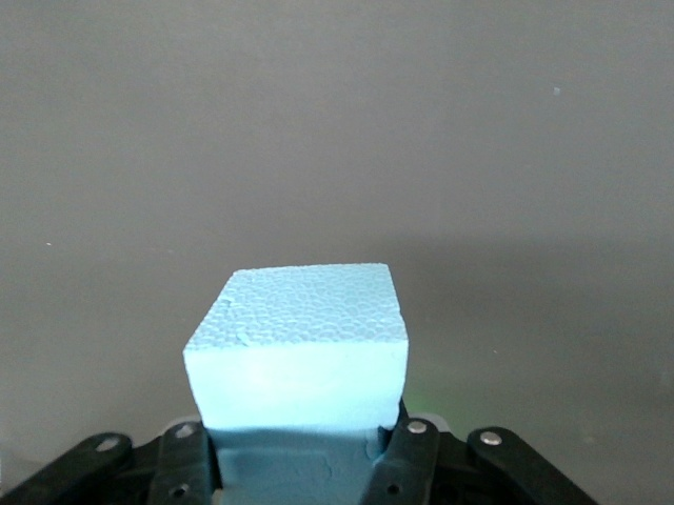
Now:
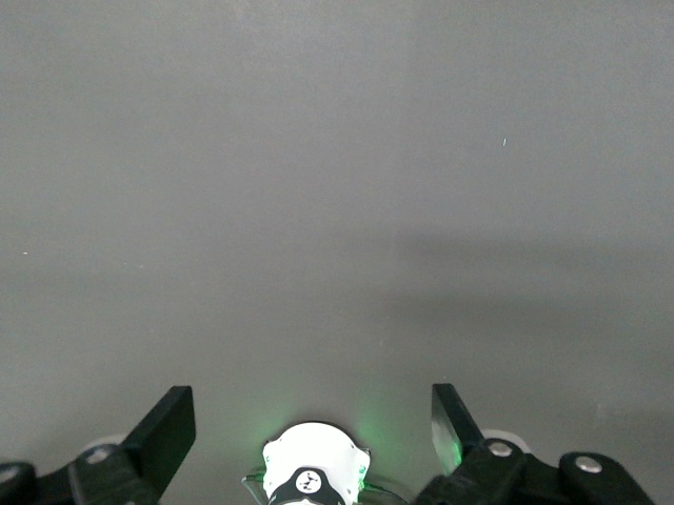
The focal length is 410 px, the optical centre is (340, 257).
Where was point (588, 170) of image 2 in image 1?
[647, 115]
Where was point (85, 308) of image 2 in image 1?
[111, 299]
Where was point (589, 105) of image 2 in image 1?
[649, 41]
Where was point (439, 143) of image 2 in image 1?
[484, 95]
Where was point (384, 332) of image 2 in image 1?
[430, 306]
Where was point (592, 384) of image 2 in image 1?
[654, 349]
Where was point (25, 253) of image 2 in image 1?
[46, 242]
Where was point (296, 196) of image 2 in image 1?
[332, 163]
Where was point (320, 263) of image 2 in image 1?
[359, 234]
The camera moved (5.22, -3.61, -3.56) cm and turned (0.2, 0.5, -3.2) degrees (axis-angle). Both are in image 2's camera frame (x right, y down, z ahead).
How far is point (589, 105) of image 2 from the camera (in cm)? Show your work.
Same point in image 1: (649, 41)
Lens distortion: small
Corrected for the turn = (649, 41) rotated by (-0.2, -0.5, 3.2) degrees = (654, 62)
Shift in x = 654 - 589 = 65 px
Pixels from centre = 654 - 340 = 314 px
Depth = (focal length × move right - pixels from centre × move ahead) / shift = (410 × 5.22 - 314 × (-3.56)) / 65 = (2140.2 - (-1117.84)) / 65 = 3258.04 / 65 = 50.1 cm
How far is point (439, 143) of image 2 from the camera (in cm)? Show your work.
Same point in image 1: (484, 95)
Lens distortion: small
Corrected for the turn = (484, 95) rotated by (-0.2, -0.5, 3.2) degrees = (489, 105)
Shift in x = 489 - 439 = 50 px
Pixels from centre = 489 - 340 = 149 px
Depth = (focal length × move right - pixels from centre × move ahead) / shift = (410 × 5.22 - 149 × (-3.56)) / 50 = (2140.2 - (-530.44)) / 50 = 2670.64 / 50 = 53.4 cm
